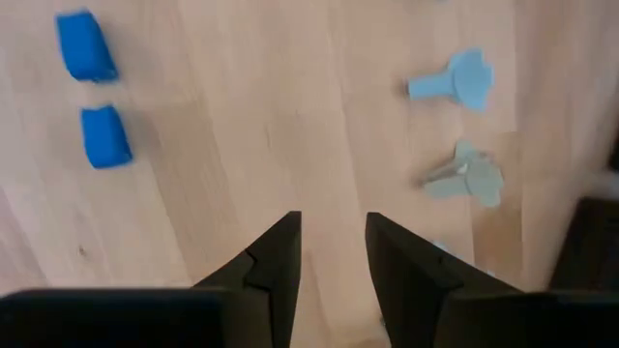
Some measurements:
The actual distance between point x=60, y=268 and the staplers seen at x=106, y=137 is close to 11 centimeters.
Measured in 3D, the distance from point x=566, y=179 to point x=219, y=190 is 29 centimeters.
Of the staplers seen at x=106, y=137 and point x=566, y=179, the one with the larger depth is point x=566, y=179.
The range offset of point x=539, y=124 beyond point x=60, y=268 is 3 centimeters.
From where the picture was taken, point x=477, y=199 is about 26 centimeters away.
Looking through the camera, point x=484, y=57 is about 23 centimeters away.
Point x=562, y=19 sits 24 centimeters from the camera.
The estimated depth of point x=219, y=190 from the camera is 23 centimeters.
